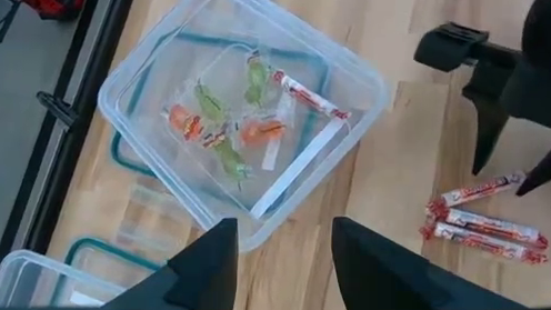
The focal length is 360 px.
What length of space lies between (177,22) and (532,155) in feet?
1.117

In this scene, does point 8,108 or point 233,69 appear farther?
point 8,108

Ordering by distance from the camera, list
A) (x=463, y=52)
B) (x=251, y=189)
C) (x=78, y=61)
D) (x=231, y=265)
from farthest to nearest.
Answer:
(x=78, y=61) > (x=251, y=189) > (x=463, y=52) > (x=231, y=265)

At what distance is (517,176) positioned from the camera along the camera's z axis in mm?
305

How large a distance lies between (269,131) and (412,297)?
299mm

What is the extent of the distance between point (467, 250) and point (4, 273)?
415 millimetres

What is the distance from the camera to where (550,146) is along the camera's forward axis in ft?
1.004

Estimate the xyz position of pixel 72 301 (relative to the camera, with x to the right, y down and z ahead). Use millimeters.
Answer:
(-221, 159, 370)

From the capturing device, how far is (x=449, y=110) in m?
0.338

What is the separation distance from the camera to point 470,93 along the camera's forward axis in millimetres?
267

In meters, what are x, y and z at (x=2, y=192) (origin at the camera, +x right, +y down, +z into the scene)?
(-1.170, 0.161, 1.458)

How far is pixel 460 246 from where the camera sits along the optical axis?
300 mm

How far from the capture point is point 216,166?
36.2cm

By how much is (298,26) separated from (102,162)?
0.920 ft

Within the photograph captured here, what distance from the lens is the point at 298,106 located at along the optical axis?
1.188 ft

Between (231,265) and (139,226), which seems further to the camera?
(139,226)

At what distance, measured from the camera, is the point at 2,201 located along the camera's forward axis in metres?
1.444
